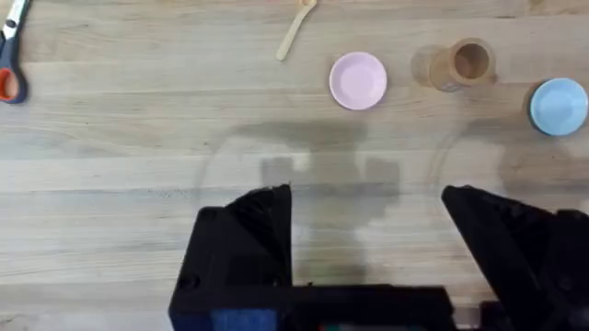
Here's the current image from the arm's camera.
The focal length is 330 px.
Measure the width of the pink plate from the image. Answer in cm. 8.0cm.
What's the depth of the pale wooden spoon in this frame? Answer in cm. 46.7cm.
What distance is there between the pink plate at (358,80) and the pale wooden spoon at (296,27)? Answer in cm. 11.4cm.
